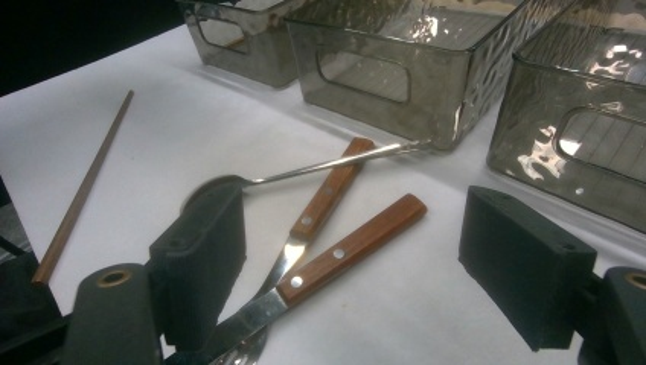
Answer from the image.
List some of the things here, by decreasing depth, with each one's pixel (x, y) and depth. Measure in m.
- clear gray plastic bin: [249, 38]; 0.315 m
- wooden chopstick: [46, 266]; 0.213 m
- clear gray plastic bin: [412, 70]; 0.210 m
- wooden handled knife: [299, 285]; 0.168 m
- clear gray plastic bin: [572, 122]; 0.164 m

